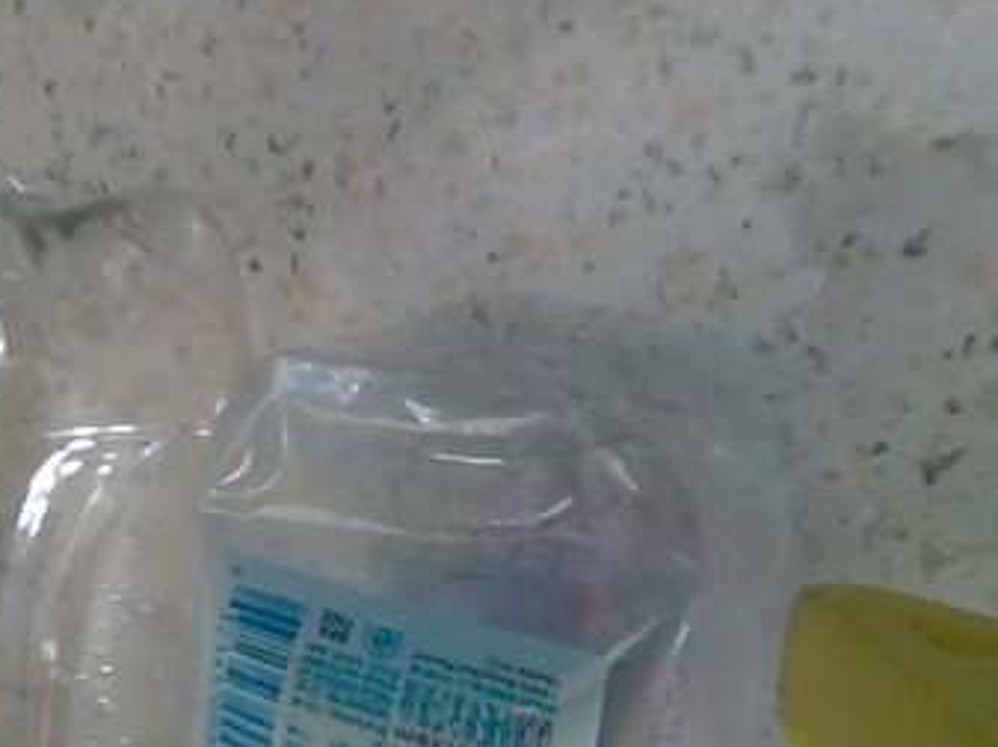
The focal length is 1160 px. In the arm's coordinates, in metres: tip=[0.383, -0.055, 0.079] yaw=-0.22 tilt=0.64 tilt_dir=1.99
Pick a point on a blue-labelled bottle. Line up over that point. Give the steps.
Blue-labelled bottle: at (380, 706)
Where the gripper would land: (428, 592)
Gap right in the picture: about -0.005 m
Gap up in the picture: about -0.010 m
Picture right, in the arm's axes = (cos(yaw), sin(yaw)) = (cos(-0.22), sin(-0.22)) = (0.976, -0.218)
Picture up, in the arm's axes = (-sin(yaw), cos(yaw)) = (0.218, 0.976)
Move = gap right * picture right + gap up * picture up = -0.005 * (0.976, -0.218) + (-0.010) * (0.218, 0.976) = (-0.007, -0.009) m
Goal = tip + move = (0.383, -0.055) + (-0.007, -0.009) = (0.376, -0.064) m
Length of the move = sqrt((-0.007)^2 + (-0.009)^2) = 0.011 m
Lined up to begin with (within 0.02 m)? 0.011 < 0.02, so yes
